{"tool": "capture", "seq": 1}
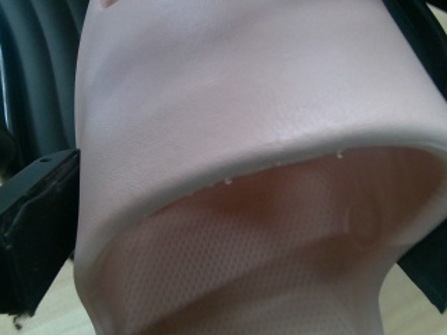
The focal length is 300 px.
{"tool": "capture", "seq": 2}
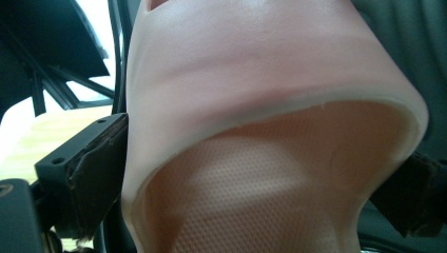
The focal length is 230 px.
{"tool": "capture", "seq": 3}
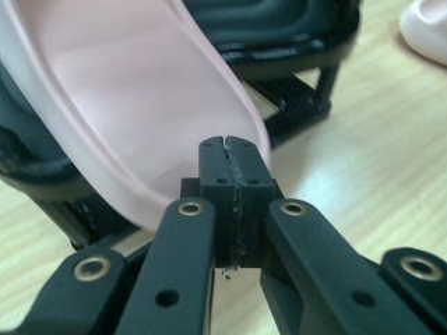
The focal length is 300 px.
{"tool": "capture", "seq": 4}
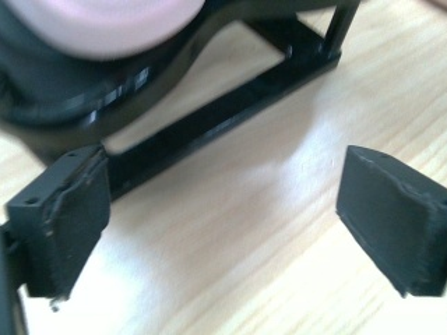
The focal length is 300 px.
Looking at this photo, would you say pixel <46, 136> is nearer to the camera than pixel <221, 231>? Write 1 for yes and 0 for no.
1

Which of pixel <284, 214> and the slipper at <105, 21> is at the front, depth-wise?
The slipper at <105, 21>.

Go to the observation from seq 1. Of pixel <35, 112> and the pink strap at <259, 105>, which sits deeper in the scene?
Pixel <35, 112>.

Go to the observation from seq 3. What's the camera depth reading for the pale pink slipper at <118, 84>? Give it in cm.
15.2 centimetres.

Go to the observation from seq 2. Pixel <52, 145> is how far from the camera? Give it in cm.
34.1 centimetres.

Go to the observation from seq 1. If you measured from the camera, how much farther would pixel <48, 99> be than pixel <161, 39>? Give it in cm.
9.1 centimetres.

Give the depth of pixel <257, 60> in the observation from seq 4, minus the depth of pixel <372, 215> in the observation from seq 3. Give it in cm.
4.9 centimetres.

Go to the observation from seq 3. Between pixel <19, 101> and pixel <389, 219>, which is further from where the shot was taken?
Pixel <389, 219>.

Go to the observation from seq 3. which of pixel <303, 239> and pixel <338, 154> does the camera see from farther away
Pixel <338, 154>.

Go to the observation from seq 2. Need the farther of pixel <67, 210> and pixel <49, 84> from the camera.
Pixel <49, 84>.

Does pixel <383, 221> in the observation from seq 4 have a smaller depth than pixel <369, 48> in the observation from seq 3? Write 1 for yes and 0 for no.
1

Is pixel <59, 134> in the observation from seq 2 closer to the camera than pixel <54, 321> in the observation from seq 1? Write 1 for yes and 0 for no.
0

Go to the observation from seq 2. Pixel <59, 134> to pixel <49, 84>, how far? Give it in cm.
9.7 centimetres.

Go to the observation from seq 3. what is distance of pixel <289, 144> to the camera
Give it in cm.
29.2 centimetres.

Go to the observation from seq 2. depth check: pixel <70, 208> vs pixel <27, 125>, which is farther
Pixel <27, 125>.

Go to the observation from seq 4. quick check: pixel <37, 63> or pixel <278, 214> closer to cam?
Pixel <37, 63>.

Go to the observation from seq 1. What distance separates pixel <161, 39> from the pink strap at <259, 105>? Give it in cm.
2.9 centimetres.

